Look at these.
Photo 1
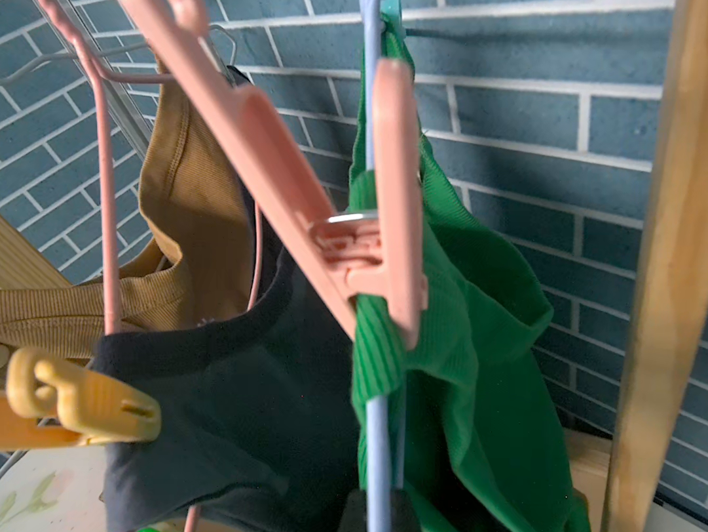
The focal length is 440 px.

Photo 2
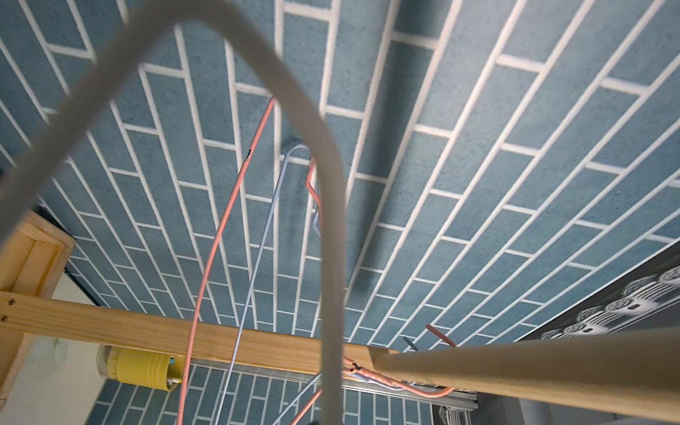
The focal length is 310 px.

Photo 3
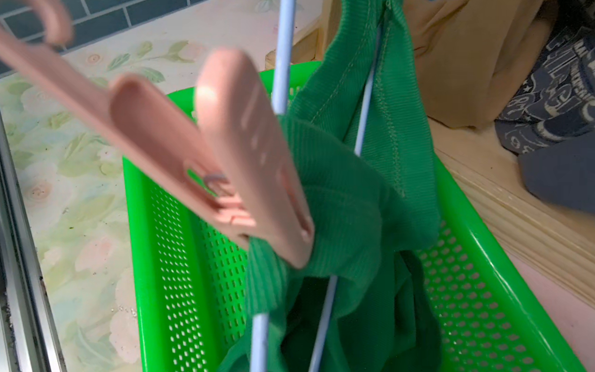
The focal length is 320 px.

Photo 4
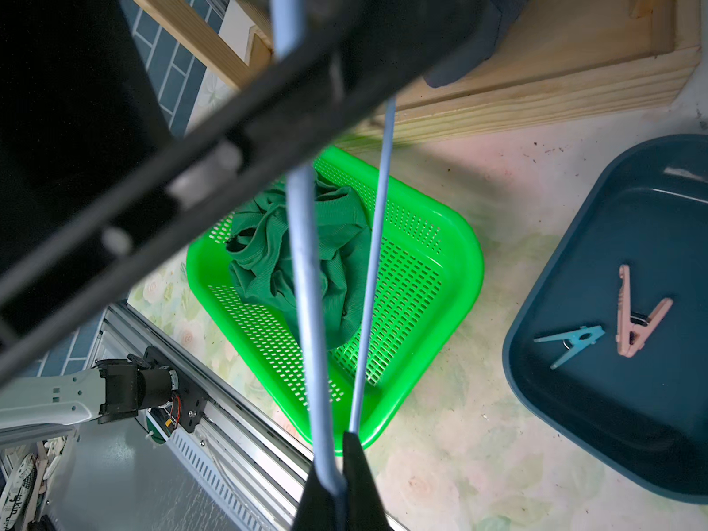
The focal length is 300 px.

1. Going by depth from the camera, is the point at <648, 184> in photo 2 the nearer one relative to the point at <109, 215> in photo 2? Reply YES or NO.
YES
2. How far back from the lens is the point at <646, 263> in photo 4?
30.3 cm
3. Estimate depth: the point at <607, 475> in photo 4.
28.6 cm
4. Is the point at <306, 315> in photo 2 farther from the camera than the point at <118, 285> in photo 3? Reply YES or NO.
YES
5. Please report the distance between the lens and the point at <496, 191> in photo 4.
37.5 cm
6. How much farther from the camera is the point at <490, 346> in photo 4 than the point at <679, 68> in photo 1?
26.1 cm
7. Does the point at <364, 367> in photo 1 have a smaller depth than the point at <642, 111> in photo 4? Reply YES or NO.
YES
